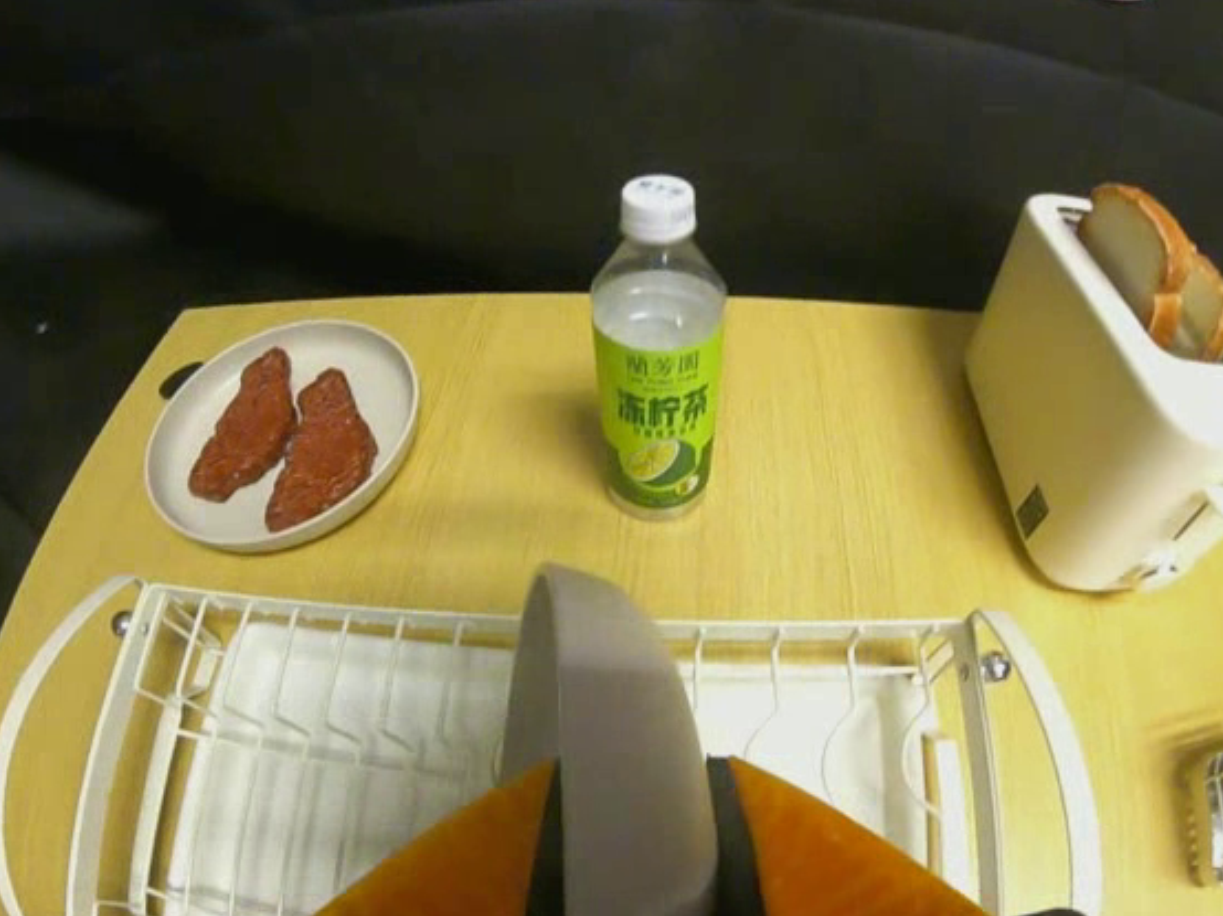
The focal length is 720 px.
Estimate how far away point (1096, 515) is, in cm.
32.2
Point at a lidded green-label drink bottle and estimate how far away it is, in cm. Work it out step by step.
Pixel: (656, 347)
Edge pixels: (594, 343), (722, 343)
Size in pixels = 722 - 594 = 128 px
True size: about 5.6 cm
Depth = focal length * true size / size in pixels = 720 * 5.6 / 128 = 31.5 cm
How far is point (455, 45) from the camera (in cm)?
39.8
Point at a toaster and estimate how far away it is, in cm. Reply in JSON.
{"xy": [1122, 422], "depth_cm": 28.7}
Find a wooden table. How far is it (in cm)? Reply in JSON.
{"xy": [851, 475], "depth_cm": 44.1}
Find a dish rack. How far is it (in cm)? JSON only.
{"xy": [188, 738], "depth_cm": 30.7}
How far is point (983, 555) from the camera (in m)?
0.40
